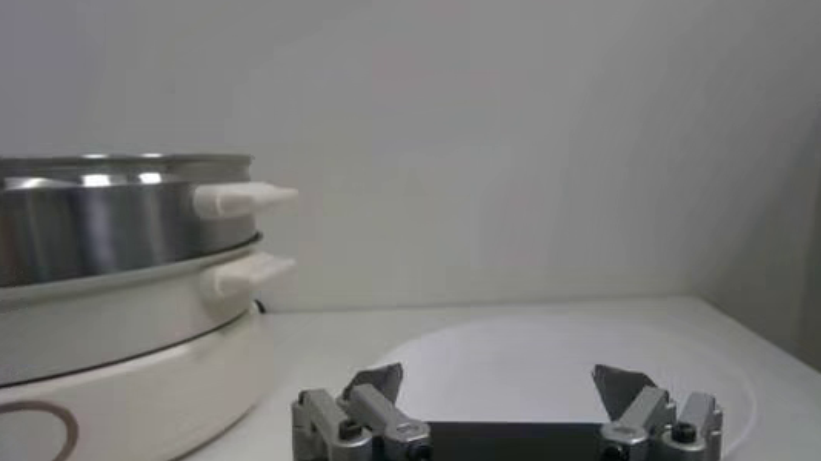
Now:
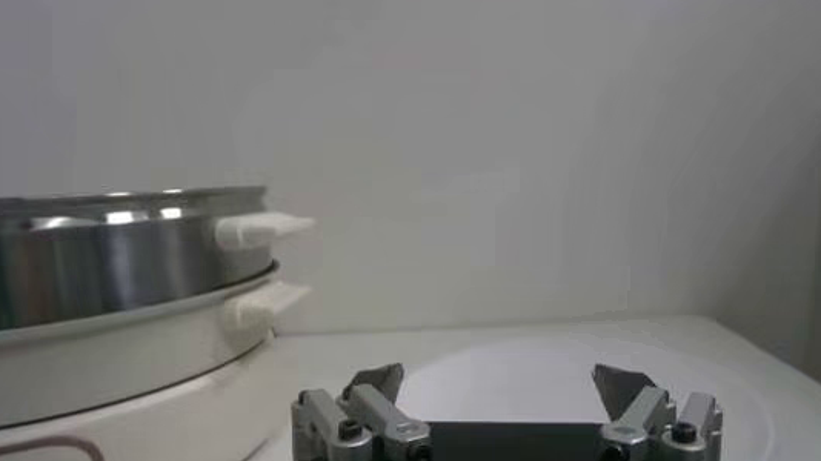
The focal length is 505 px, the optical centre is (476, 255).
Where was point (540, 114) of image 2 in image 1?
[534, 92]
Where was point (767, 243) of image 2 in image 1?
[762, 226]
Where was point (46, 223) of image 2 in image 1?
[21, 183]
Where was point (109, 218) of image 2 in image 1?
[86, 181]
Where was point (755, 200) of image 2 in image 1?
[751, 182]
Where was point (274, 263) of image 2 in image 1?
[257, 234]
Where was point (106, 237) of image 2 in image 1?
[83, 200]
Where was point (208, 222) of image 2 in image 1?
[187, 188]
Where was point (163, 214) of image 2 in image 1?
[142, 179]
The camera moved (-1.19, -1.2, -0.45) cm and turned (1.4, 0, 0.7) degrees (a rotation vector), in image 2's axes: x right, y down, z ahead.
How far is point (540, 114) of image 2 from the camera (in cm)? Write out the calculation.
In image 1: (534, 92)
Lens distortion: small
Corrected for the turn = (534, 92) rotated by (-1.4, 0, -0.7) degrees = (532, 105)
Parallax in y = 105 - 114 = -9 px, too small to triangulate
Depth ~ 68.8 cm
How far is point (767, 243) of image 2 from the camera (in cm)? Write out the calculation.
In image 1: (762, 226)
Lens distortion: small
Corrected for the turn = (762, 226) rotated by (-1.4, 0, -0.7) degrees = (761, 235)
Parallax in y = 235 - 243 = -8 px, too small to triangulate
Depth ~ 73.0 cm
